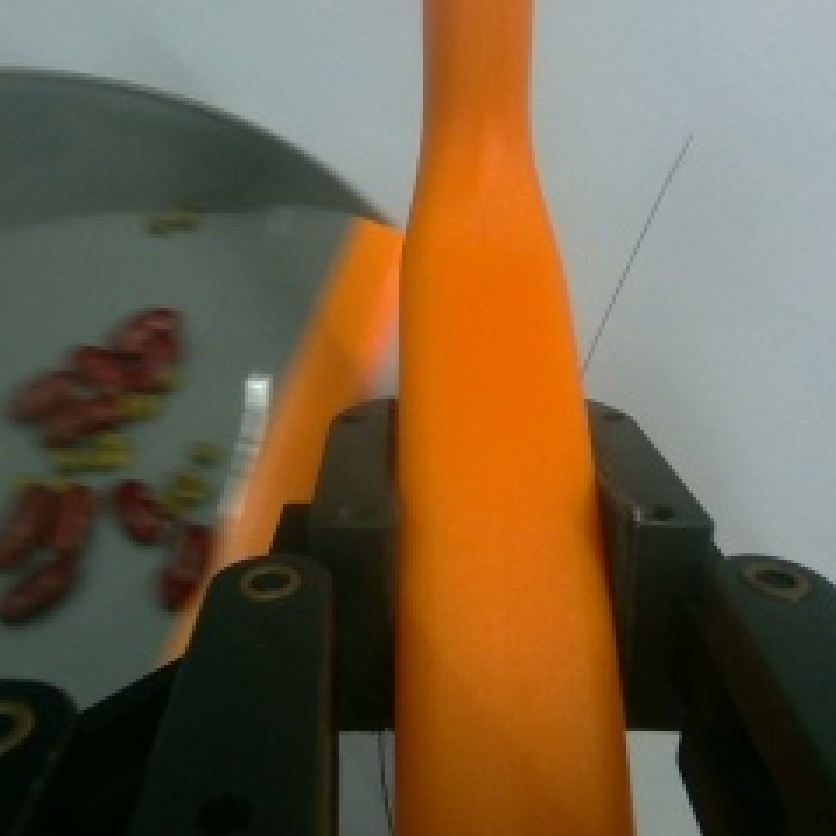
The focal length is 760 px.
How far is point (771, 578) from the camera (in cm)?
7.3
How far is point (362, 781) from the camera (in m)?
0.116
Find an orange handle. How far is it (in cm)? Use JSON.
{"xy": [508, 722], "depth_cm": 7.1}
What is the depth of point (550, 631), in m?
0.076
